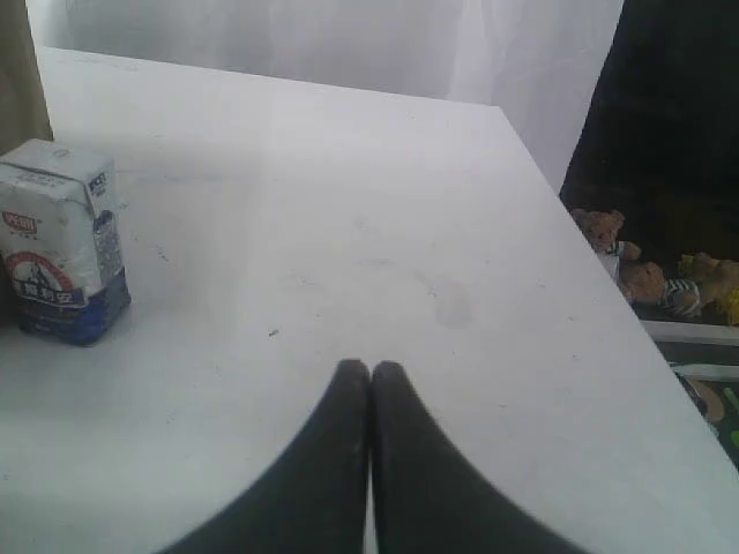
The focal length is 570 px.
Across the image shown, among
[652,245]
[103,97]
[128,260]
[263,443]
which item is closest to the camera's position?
[263,443]

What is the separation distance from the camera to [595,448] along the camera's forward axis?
1.035 ft

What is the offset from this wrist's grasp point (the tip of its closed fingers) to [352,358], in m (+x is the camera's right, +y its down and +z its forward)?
(-0.009, 0.032, 0.222)

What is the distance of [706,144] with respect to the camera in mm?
2117

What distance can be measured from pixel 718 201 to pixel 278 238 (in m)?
2.191

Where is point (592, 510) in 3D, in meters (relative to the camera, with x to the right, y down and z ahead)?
(0.111, 0.127, 0.284)

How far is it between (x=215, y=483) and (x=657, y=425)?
25.1 centimetres

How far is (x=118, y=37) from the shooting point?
72.4 centimetres

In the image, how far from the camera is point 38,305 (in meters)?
0.303

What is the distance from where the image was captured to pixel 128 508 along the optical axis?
0.249 m

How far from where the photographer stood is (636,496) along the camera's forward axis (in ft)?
0.967

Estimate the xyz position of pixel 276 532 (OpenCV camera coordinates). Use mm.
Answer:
(-10, 30, 62)

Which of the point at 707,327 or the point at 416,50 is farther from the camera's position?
the point at 707,327

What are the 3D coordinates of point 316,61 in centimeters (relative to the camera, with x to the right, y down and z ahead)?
(-6.9, -25.8, 77.1)

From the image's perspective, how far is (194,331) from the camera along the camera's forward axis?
339 millimetres

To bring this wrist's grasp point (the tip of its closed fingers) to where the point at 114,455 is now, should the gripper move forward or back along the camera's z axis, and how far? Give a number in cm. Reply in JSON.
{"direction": "forward", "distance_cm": 14.7}

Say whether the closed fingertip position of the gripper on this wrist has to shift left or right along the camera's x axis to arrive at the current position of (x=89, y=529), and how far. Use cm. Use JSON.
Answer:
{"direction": "left", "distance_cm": 11.5}

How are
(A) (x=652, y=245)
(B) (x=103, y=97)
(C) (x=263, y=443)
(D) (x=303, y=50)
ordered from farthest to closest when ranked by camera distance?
(A) (x=652, y=245) → (D) (x=303, y=50) → (B) (x=103, y=97) → (C) (x=263, y=443)

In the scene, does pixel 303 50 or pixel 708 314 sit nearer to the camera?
pixel 303 50

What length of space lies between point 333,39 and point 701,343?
1.306 metres

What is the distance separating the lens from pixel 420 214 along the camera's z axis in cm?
49.8

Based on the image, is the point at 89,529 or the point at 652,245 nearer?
the point at 89,529

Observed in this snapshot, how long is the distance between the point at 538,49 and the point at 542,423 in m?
0.603

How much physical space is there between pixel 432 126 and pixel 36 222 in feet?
1.583

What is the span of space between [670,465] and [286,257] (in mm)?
271

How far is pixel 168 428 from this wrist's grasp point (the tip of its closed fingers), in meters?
0.198

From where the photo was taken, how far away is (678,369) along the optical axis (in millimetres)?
1386
